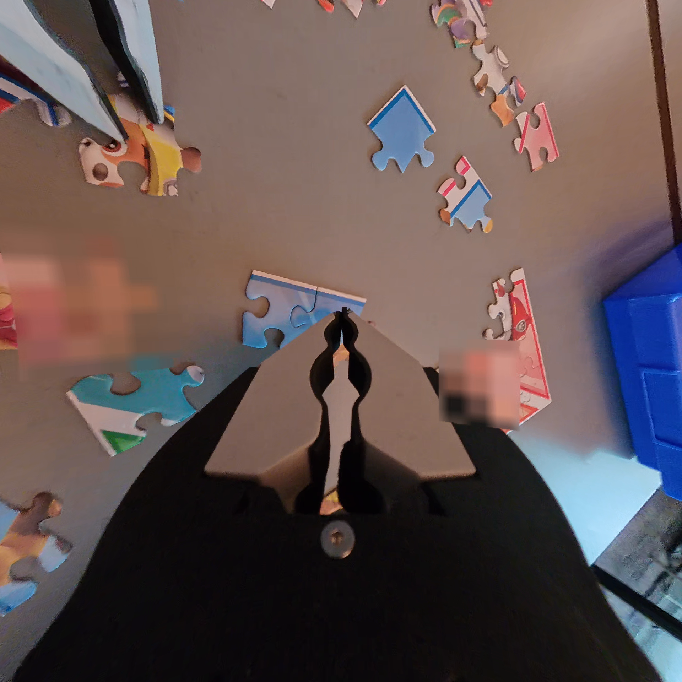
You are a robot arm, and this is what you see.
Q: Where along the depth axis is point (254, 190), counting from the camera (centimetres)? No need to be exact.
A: 14 cm
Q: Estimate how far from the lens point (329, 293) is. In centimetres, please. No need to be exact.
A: 16 cm
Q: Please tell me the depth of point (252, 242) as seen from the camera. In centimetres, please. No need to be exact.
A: 15 cm
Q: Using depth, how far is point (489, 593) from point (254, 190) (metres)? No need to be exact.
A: 0.17 m
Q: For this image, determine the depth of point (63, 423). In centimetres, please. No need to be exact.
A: 12 cm
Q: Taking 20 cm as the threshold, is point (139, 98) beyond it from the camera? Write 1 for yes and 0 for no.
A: 0
